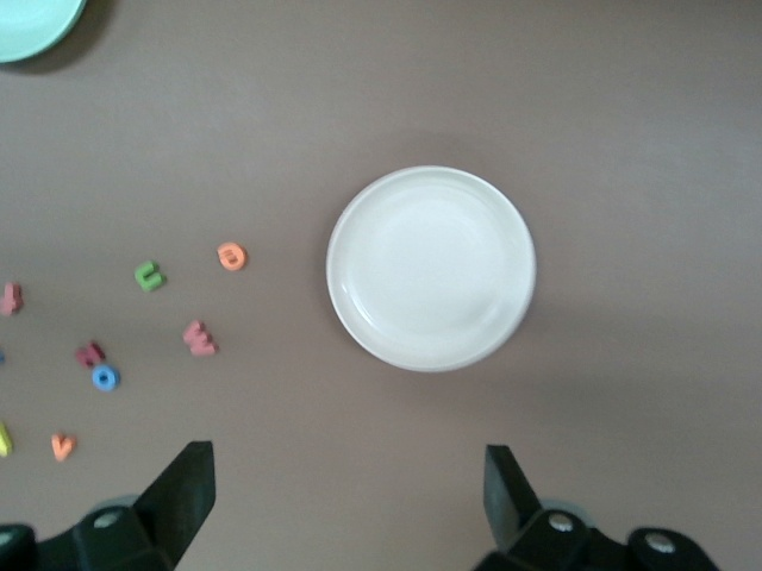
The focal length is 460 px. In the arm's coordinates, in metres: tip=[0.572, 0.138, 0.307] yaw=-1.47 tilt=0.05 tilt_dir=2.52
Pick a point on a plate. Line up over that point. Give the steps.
Plate: at (430, 264)
Going straight down, the gripper lands at: (381, 298)
Offset right in the image ≈ 0.050 m
Offset up in the image ≈ 0.035 m
Image right, in the arm's axes = (cos(yaw), sin(yaw)) = (cos(-1.47), sin(-1.47)) = (0.101, -0.995)
Image up, in the arm's axes = (-sin(yaw), cos(yaw)) = (0.995, 0.101)
Move = offset right × image right + offset up × image up = 0.050 × (0.101, -0.995) + 0.035 × (0.995, 0.101) = (0.040, -0.046) m
Target = tip + move = (0.572, 0.138) + (0.040, -0.046) = (0.612, 0.092) m
Length of the move = √(0.040² + (-0.046)²) = 0.061 m
Already lined up (within 0.02 m)? 0.061 ≥ 0.02, so no
